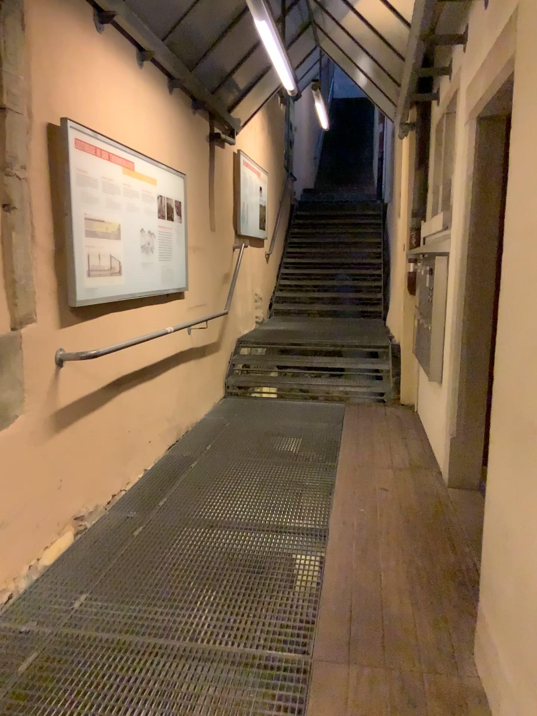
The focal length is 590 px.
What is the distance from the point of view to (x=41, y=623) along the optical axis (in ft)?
7.14

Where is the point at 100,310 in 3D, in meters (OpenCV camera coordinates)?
(-0.91, -0.22, 3.25)

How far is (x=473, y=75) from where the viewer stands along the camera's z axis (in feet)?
9.59

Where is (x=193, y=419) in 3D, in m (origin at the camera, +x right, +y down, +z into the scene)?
(-0.62, 0.57, 4.89)

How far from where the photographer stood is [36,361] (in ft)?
8.77

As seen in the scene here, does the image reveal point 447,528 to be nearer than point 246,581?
No

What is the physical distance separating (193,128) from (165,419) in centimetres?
236

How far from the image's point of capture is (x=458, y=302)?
3.63 m

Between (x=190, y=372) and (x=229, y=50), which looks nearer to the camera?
(x=229, y=50)

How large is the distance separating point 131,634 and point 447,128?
3.32m

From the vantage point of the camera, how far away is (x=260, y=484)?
3.59 m

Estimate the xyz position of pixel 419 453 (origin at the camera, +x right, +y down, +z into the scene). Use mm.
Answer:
(1083, 733, 4211)

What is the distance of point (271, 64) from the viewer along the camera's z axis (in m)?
3.44

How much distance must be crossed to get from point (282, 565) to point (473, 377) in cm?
160

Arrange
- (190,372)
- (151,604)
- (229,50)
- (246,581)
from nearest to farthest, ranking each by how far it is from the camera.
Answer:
(151,604) → (246,581) → (229,50) → (190,372)

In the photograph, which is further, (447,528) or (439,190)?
(439,190)

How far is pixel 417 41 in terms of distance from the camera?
3.67 meters

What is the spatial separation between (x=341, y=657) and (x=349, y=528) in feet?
3.27

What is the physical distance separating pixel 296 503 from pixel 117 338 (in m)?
1.40

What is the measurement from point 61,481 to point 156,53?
2.75 meters

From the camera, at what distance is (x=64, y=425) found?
2908 millimetres

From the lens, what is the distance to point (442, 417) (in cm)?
381

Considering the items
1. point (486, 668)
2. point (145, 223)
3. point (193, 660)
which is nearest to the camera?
point (486, 668)
